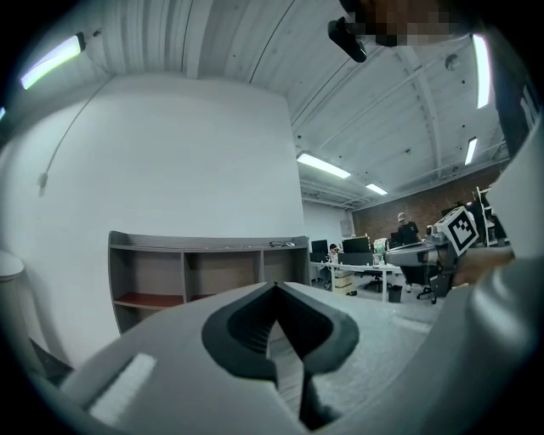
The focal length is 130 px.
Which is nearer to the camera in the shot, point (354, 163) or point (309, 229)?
point (354, 163)

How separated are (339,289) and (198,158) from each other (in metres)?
3.220

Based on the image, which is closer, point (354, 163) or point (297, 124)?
point (297, 124)

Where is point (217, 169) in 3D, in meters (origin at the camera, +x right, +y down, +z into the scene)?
(-0.298, -0.263, 0.630)

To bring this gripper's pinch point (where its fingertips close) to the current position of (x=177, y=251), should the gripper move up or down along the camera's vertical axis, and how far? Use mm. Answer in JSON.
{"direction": "down", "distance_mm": 61}

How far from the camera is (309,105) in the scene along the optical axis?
1.237m

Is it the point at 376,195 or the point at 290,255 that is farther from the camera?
the point at 376,195

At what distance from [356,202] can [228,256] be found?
538.5 centimetres

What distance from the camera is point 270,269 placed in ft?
2.119

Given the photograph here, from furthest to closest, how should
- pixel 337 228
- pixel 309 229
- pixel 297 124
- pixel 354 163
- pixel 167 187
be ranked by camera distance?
pixel 337 228 > pixel 309 229 > pixel 354 163 > pixel 297 124 > pixel 167 187

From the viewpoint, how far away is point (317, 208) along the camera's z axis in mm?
4202

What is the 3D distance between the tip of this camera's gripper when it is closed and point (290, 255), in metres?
0.632

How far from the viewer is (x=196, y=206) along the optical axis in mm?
551

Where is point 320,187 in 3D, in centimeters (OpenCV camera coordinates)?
(124.4, -80.8, 314.6)

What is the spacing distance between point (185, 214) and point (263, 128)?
795 millimetres

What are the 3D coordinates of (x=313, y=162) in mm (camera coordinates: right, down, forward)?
(587, -811, 1725)

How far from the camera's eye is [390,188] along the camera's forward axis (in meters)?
3.406

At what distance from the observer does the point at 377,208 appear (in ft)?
13.281

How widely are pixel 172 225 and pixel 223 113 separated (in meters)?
0.819

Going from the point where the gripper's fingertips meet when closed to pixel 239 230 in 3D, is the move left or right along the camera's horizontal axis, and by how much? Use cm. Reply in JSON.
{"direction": "left", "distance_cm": 17.4}

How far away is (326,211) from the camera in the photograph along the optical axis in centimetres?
436.6

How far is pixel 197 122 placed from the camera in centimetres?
62.5

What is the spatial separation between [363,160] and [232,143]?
2.733 metres

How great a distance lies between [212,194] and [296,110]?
156.8 cm

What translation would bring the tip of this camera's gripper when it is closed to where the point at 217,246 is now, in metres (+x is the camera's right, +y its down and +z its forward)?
(-0.261, 0.076, 0.439)

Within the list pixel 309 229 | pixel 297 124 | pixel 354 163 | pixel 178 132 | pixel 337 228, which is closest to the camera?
pixel 178 132

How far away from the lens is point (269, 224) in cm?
69.7
